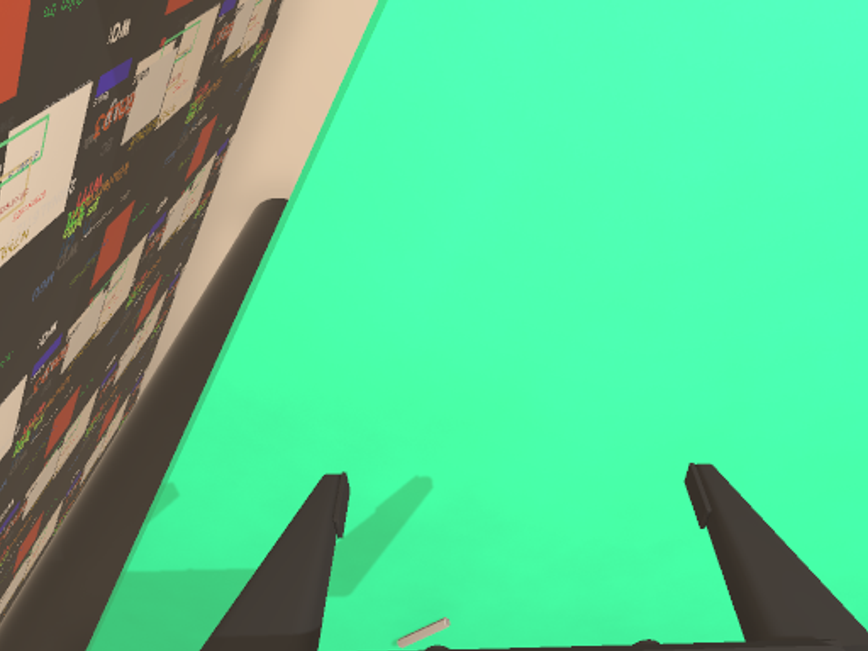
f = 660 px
gripper axis vs pixel 690,361: inside 2.7 cm? (Y/N)
N
For alignment with the driver bit at 424,633, would you move the gripper left or right?
left
Tell me which way, left or right, the TCP should go for pixel 611,26.
right
How far ahead of your fingertips is pixel 690,361, counting only the way the gripper faces?
approximately 6.9 cm
What is the depth gap between the gripper fingertips and the driver bit at 424,633, along the approach direction only?
approximately 6.2 cm
Distance the end effector must still advance to come level with pixel 611,26?
approximately 7.2 cm
